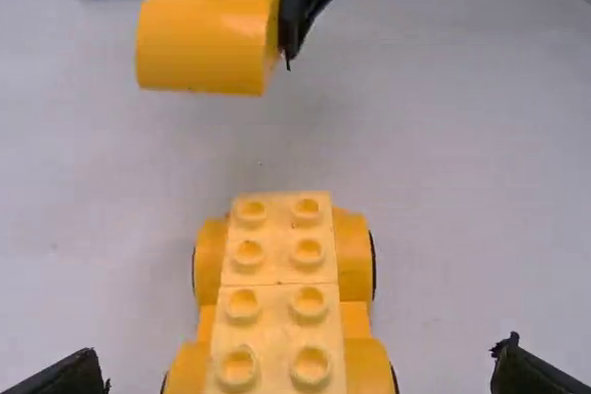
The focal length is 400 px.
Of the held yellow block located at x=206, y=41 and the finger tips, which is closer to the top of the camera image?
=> The held yellow block located at x=206, y=41.
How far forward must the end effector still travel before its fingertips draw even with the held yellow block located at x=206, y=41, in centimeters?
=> 3.4cm.
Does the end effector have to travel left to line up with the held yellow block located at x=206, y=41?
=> Yes.
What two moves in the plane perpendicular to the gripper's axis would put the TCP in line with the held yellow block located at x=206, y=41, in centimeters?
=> Left: 2.2cm, then up: 7.0cm.
